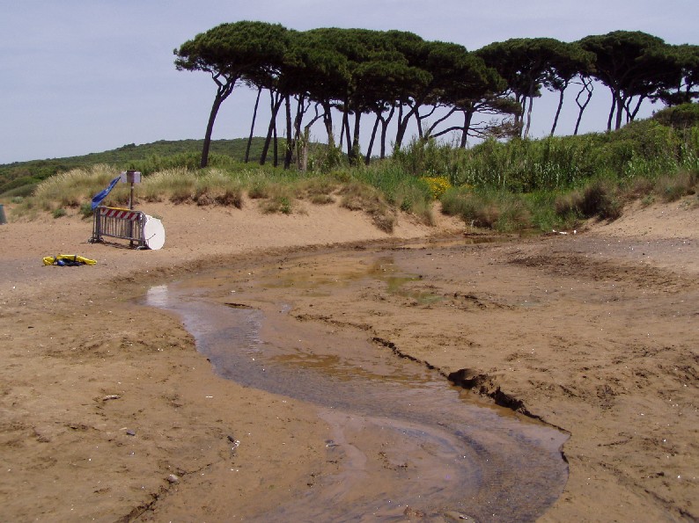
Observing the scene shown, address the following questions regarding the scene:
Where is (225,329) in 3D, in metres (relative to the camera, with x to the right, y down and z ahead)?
(-1.65, 0.90, 9.34)

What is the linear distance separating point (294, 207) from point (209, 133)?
11.6 meters

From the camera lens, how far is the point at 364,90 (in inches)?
1453

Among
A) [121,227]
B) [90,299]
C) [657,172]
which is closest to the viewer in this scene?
[90,299]

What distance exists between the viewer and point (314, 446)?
536 centimetres

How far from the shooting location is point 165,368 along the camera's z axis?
7.24 meters

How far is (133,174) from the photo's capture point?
15.8m

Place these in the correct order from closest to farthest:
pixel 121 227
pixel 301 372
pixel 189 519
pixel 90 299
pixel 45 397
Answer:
pixel 189 519 < pixel 45 397 < pixel 301 372 < pixel 90 299 < pixel 121 227

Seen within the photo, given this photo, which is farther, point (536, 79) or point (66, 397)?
point (536, 79)

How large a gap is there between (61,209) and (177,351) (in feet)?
48.8

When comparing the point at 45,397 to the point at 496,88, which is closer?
the point at 45,397

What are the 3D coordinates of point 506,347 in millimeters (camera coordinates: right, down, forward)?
(1706, 937, 7613)

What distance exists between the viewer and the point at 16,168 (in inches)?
2532

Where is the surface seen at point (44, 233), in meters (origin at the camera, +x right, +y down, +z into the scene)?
(-7.99, -0.74, 18.36)

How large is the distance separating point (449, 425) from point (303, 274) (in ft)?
27.8

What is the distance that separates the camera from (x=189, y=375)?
23.3 ft

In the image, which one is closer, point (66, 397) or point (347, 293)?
point (66, 397)

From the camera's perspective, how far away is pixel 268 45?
101ft

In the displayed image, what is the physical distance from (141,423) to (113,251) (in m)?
10.8

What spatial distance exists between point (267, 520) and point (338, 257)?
12.8 m

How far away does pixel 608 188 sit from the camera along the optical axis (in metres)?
21.1

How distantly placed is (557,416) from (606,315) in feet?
11.0

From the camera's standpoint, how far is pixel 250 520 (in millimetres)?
4203
